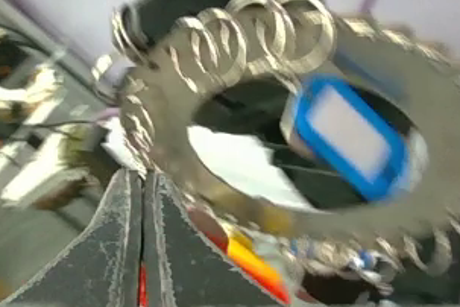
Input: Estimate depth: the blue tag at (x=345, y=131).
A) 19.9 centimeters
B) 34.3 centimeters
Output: A
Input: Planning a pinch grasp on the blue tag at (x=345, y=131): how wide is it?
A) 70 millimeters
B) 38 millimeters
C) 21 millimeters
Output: C
